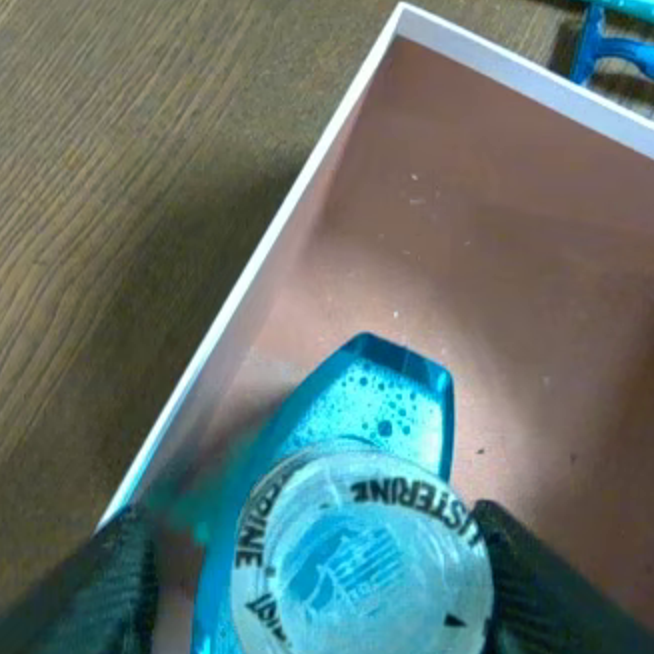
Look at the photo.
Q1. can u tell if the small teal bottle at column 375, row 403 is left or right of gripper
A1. right

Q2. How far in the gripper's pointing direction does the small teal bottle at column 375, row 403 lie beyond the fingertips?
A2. 3.0 cm

